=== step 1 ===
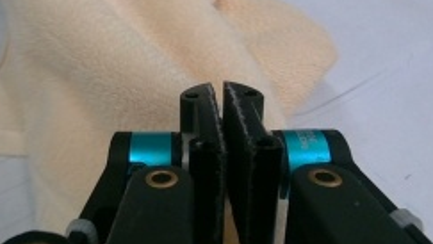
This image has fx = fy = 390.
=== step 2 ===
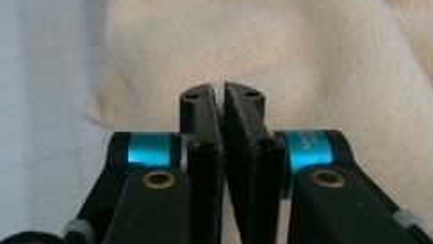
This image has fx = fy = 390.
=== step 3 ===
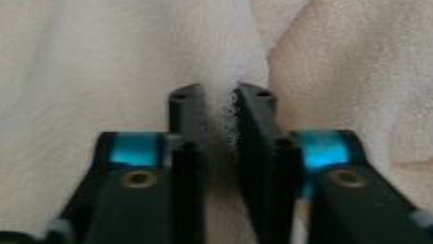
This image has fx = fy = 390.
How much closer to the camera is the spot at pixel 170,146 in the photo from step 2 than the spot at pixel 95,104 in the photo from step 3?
41 mm.
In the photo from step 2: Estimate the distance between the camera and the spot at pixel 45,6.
~258 mm.
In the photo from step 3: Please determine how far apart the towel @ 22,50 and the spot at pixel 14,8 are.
~25 mm.
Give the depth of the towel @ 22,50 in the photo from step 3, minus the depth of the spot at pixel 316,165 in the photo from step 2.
84 mm.
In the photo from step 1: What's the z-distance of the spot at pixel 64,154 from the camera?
~172 mm.
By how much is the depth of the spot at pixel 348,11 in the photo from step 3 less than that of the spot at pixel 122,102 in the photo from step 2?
86 mm.
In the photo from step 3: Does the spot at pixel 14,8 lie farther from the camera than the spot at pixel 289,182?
Yep.
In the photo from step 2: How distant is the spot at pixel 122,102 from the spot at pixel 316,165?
~152 mm.
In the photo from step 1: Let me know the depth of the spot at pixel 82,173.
~170 mm.
